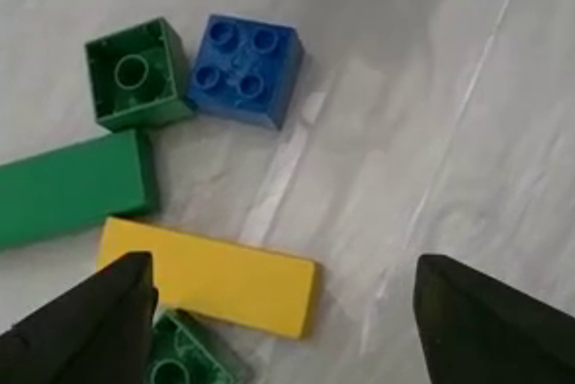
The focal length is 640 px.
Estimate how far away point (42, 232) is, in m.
0.234
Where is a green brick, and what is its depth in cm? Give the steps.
Position in the image: (20, 202)
Endpoints: (32, 158), (52, 236)
Span in the image = √((52 - 32)² + (236 - 158)²) = 81 px
True span ≈ 3.1 cm
Depth = focal length × true span / span in the image = 640 × 3.1 / 81 = 24.5 cm
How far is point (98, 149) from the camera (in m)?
0.232
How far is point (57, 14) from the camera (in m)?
0.271
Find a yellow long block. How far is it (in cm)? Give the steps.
Position in the image: (237, 283)
Endpoints: (99, 255), (312, 301)
Span in the image = √((312 - 99)² + (301 - 255)²) = 218 px
True span ≈ 7.5 cm
Depth = focal length × true span / span in the image = 640 × 7.5 / 218 = 22.0 cm
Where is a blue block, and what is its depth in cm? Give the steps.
Position in the image: (247, 65)
Endpoints: (233, 118), (257, 22)
Span in the image = √((257 - 233)² + (118 - 22)²) = 99 px
True span ≈ 3.3 cm
Depth = focal length × true span / span in the image = 640 × 3.3 / 99 = 21.3 cm
